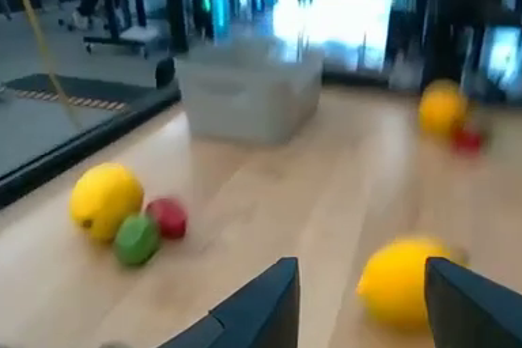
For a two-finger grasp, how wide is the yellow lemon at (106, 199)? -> 2.2 inches
